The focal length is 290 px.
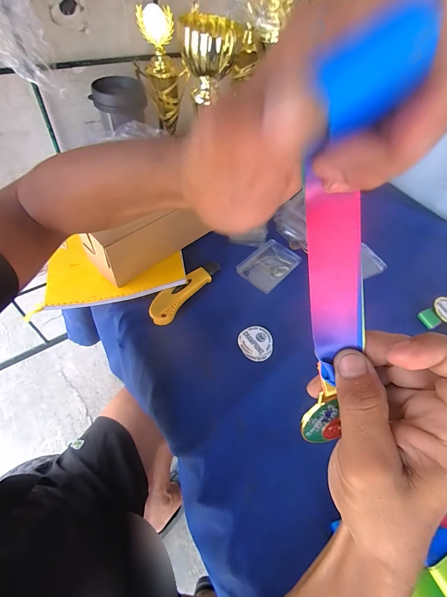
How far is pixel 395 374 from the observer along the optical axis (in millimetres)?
167

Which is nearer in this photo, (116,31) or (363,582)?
(363,582)

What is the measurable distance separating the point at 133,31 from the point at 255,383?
0.592 metres

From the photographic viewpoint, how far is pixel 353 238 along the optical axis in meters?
0.156

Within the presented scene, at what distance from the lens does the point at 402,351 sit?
5.64 inches

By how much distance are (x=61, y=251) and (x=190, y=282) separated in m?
0.211

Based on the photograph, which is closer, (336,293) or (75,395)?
(336,293)

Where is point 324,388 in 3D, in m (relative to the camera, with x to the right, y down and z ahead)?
(0.062, 0.055, 0.176)

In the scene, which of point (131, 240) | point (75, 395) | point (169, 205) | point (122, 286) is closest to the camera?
point (169, 205)

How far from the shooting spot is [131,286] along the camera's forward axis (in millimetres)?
432

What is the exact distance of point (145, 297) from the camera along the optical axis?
0.427 m

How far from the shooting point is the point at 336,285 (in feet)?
0.534

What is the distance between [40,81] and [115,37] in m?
0.172

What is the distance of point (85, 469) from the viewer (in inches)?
19.87

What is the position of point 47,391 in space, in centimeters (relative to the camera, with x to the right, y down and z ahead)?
(-73.7, 38.7, 120.9)

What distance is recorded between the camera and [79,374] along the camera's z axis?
1.261 m

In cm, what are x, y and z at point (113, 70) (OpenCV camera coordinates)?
(-19.0, -39.1, 49.6)

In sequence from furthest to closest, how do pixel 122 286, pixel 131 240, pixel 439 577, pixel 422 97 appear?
pixel 122 286 > pixel 131 240 > pixel 439 577 > pixel 422 97

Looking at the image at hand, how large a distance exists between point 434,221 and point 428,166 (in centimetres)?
11.2

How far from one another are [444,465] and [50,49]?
1.922ft

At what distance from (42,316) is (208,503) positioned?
1372 mm

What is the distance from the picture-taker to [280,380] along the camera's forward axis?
37.3 centimetres

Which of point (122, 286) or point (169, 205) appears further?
point (122, 286)
